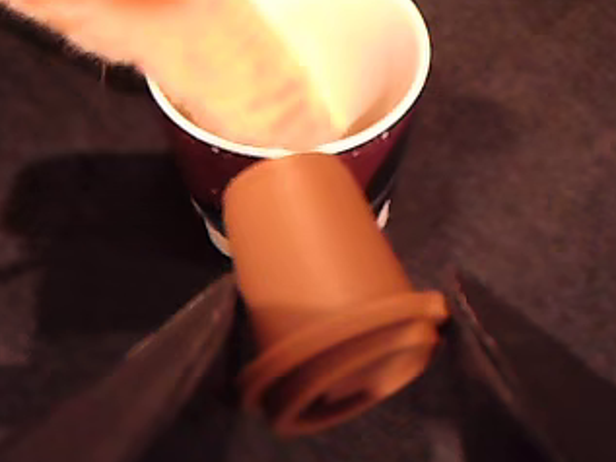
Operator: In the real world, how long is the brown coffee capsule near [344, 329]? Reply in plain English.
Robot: In real life, the brown coffee capsule near [344, 329] is about 0.038m long.
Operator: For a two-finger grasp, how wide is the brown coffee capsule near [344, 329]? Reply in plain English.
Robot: The width of the brown coffee capsule near [344, 329] is 0.023m.
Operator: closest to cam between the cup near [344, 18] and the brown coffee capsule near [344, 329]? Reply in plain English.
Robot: When the cup near [344, 18] and the brown coffee capsule near [344, 329] are compared by distance to the camera, the closer is the brown coffee capsule.
